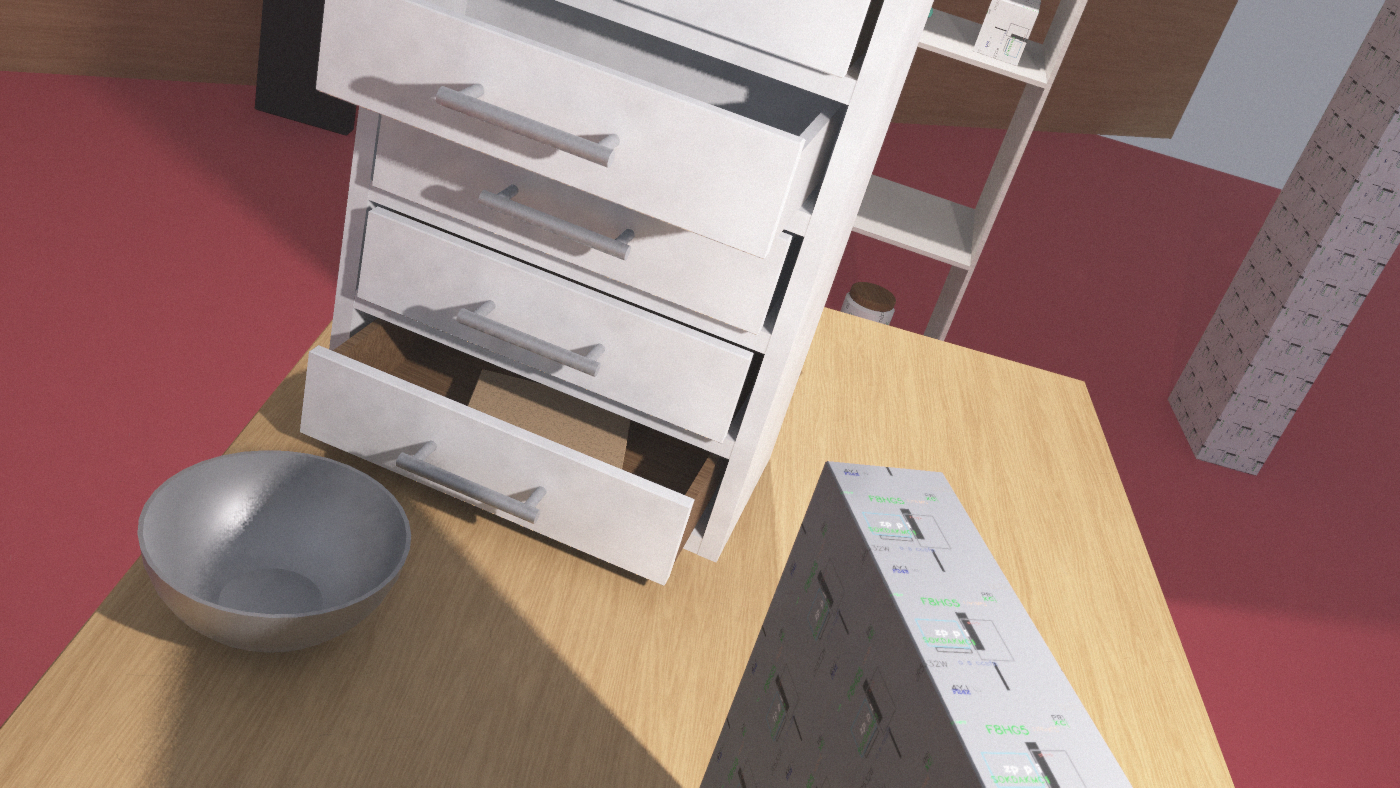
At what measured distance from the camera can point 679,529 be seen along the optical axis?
865 millimetres

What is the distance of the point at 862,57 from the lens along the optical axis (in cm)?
82.2

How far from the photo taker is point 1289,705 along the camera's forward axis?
2073mm

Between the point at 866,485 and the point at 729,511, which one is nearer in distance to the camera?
the point at 866,485

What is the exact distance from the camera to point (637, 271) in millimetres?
857

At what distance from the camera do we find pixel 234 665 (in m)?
0.75

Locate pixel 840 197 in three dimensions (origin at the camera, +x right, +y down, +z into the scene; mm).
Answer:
(93, -130, 802)

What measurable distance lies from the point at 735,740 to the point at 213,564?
391 millimetres

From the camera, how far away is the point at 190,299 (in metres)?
2.24

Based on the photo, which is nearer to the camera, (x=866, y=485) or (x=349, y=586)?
(x=866, y=485)

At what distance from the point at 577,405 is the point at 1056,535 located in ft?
1.53

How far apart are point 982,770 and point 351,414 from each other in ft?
2.04

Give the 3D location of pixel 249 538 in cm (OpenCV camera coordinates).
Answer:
(-30.7, 9.8, 82.5)

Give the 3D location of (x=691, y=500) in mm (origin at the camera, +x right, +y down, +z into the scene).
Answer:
(-6, 76, 862)

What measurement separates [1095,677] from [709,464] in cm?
35.4

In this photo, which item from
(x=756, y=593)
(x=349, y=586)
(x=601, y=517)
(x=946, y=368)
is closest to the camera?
(x=349, y=586)

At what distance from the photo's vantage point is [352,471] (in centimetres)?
83.1

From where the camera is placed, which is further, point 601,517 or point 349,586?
point 601,517

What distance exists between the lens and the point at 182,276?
2298 mm

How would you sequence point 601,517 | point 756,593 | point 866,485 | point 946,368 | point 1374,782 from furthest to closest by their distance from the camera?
point 1374,782
point 946,368
point 756,593
point 601,517
point 866,485

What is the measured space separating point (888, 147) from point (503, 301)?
3.46 metres

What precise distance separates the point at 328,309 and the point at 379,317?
1460mm

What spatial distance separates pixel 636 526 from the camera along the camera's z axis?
2.872 ft
